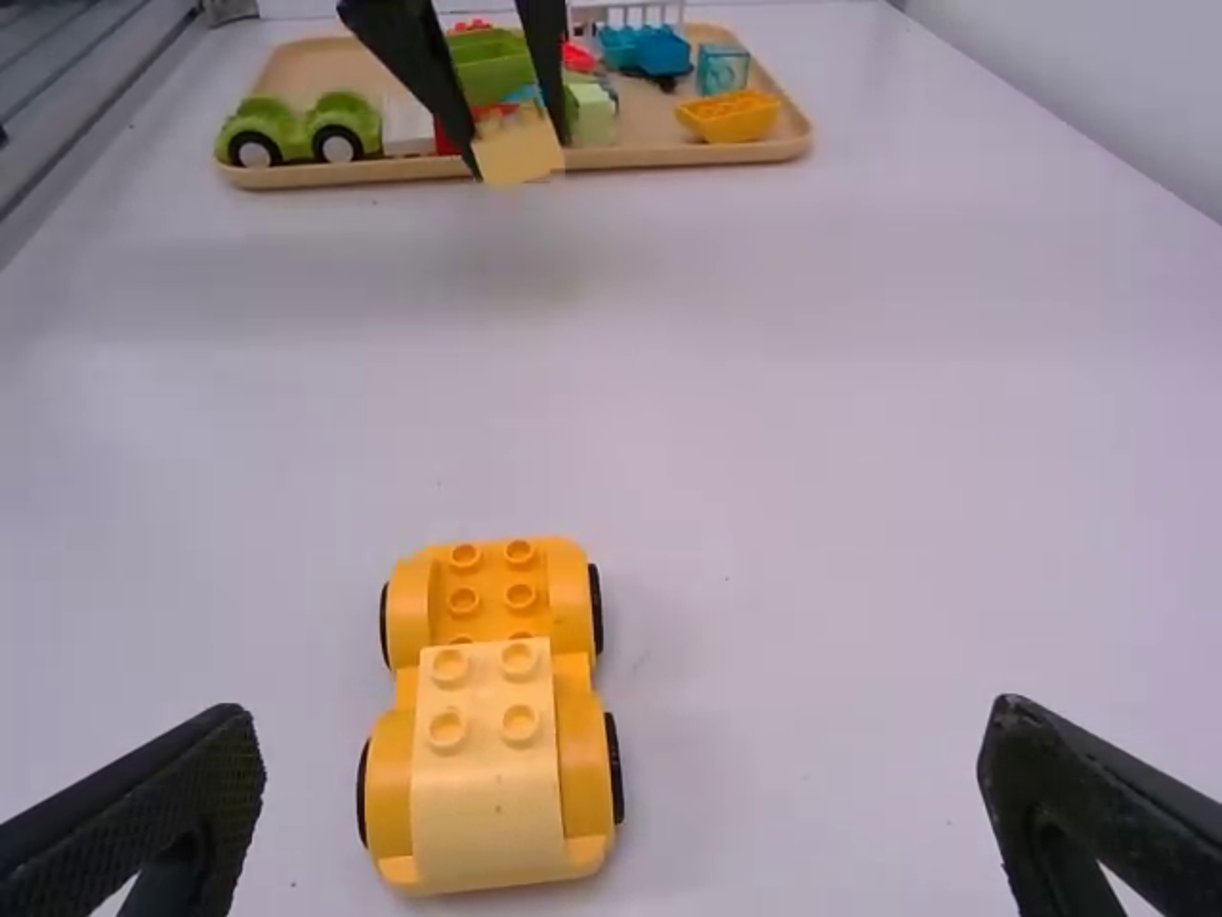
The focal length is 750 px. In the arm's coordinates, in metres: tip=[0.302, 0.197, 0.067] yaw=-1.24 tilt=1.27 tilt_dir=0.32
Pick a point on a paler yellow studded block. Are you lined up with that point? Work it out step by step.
Paler yellow studded block: at (487, 753)
Going straight down, the gripper lands: below the picture
Gap right in the picture ≈ -0.027 m
Gap up in the picture ≈ 0.032 m
Picture right, in the arm's axes = (cos(yaw), sin(yaw)) = (cos(-1.24), sin(-1.24)) = (0.325, -0.946)
Picture up, in the arm's axes = (-sin(yaw), cos(yaw)) = (0.946, 0.325)
Move = gap right * picture right + gap up * picture up = -0.027 * (0.325, -0.946) + 0.032 * (0.946, 0.325) = (0.021, 0.036) m
Goal = tip + move = (0.302, 0.197) + (0.021, 0.036) = (0.323, 0.233) m
Distance to move = sqrt(0.021^2 + 0.036^2) = 0.042 m
Lined up (within 0.02 m)? 0.042 >= 0.02, so no
